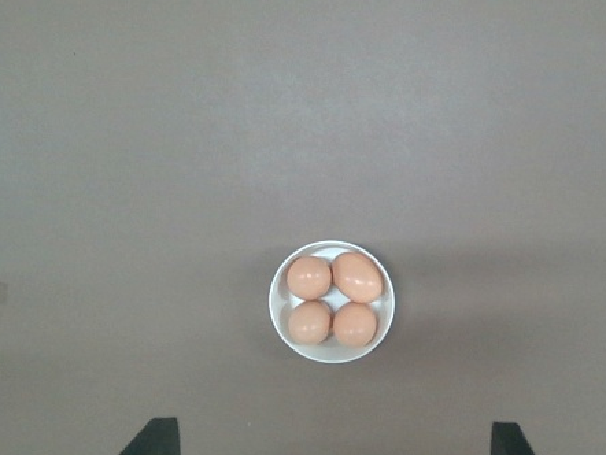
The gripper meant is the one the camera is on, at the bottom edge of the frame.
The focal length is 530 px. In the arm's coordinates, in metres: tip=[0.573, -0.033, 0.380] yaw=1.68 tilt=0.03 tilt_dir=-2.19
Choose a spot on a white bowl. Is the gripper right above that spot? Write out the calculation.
White bowl: pixel (332, 302)
Spot straight below the gripper: (367, 270)
Gap right in the picture ≈ -0.036 m
Gap up in the picture ≈ -0.034 m
Picture right, in the arm's axes = (cos(yaw), sin(yaw)) = (cos(1.68), sin(1.68)) = (-0.109, 0.994)
Picture up, in the arm's axes = (-sin(yaw), cos(yaw)) = (-0.994, -0.109)
Move = gap right × picture right + gap up × picture up = -0.036 × (-0.109, 0.994) + (-0.034) × (-0.994, -0.109) = (0.038, -0.032) m
New position = tip + move = (0.573, -0.033) + (0.038, -0.032) = (0.611, -0.065) m
Distance to move = √(0.038² + (-0.032)²) = 0.050 m
Lined up (within 0.02 m)? 0.050 ≥ 0.02, so no
